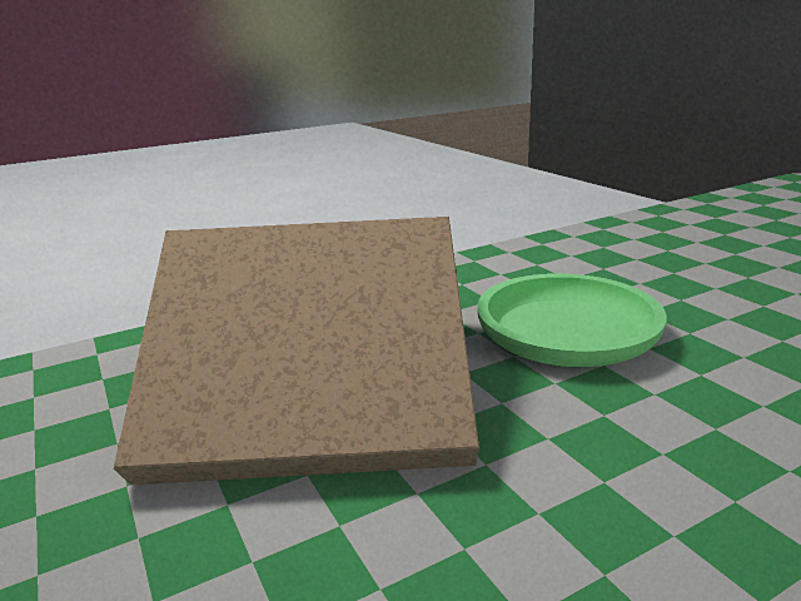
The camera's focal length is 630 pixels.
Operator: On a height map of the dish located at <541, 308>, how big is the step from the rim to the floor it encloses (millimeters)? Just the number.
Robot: 9
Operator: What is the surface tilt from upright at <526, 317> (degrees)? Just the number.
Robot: 90
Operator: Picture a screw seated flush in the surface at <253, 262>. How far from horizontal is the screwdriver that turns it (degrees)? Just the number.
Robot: 60
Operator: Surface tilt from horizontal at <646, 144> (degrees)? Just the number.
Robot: 90
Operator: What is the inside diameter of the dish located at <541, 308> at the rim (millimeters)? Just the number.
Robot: 66
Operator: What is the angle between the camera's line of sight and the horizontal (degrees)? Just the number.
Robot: 24
